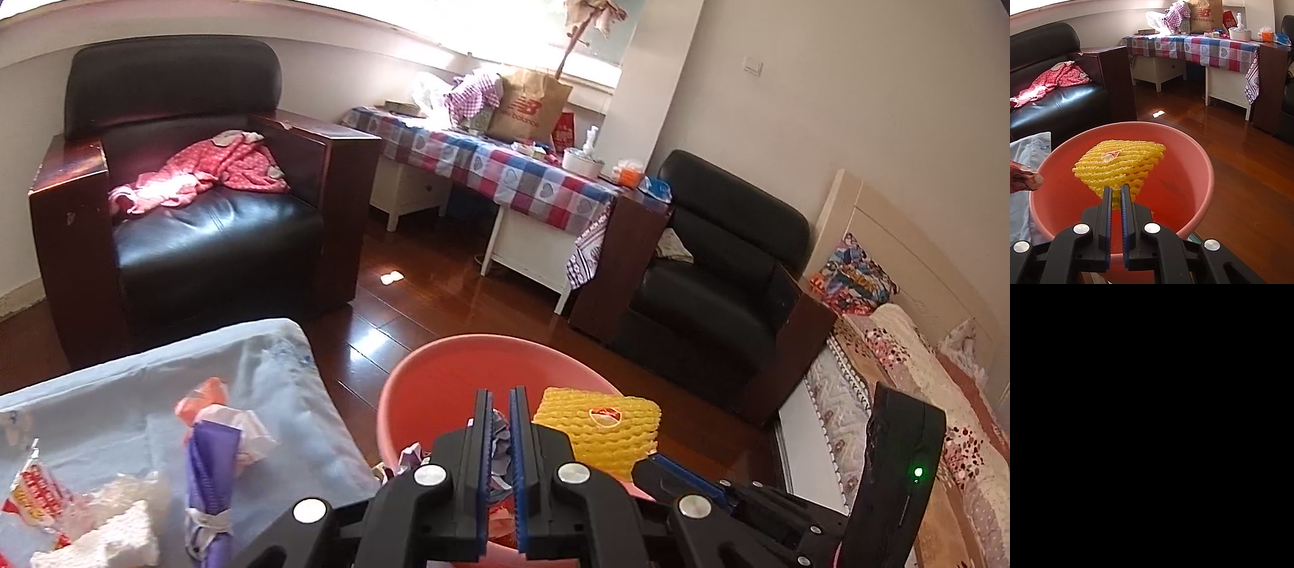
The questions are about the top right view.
- From where the camera stands, is the spot at (1017, 79) or the spot at (1152, 34) closer?
- The spot at (1017, 79).
- I need to know: is the spot at (1195, 83) over 0.88m from the camera?
- Yep.
- Answer this for the image: the spot at (1249, 82) closer to the camera than the spot at (1187, 113)?
- Yep.
- Along the viewing direction, how far away is the spot at (1032, 41) in meters?
- Around 1.04m.
- In this picture, how far from the camera is the spot at (1202, 1) in meters?
- Around 1.31m.
- What distance is there between the spot at (1032, 41) and the spot at (1017, 79) in meters?
- Around 0.31m.
